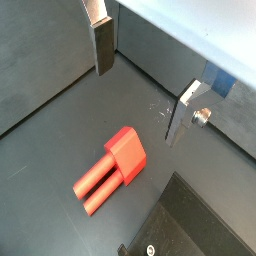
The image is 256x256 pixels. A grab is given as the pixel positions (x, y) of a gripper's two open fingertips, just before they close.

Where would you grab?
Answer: [[102, 139], [131, 189]]

